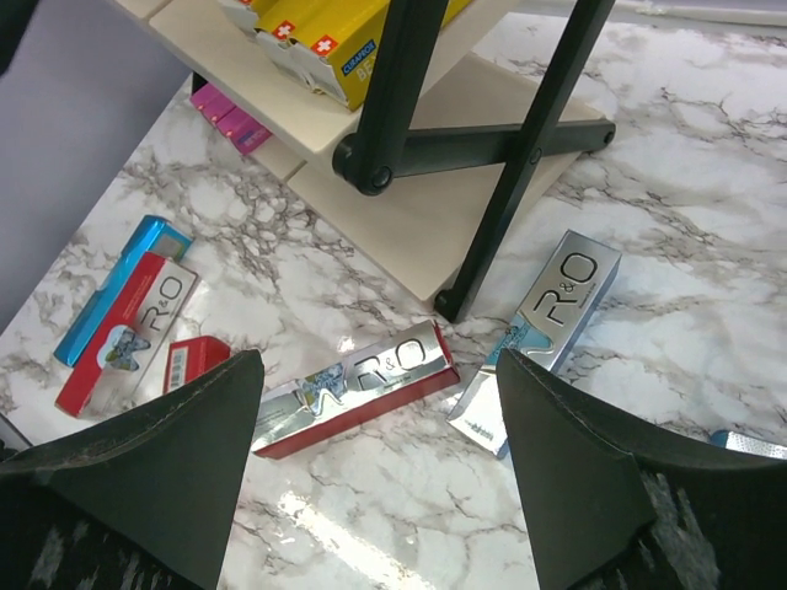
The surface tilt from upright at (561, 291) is 90°.
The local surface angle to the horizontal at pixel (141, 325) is 86°.
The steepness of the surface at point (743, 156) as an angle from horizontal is 0°.
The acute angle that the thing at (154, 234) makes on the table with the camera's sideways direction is 58°.
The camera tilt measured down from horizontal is 60°.
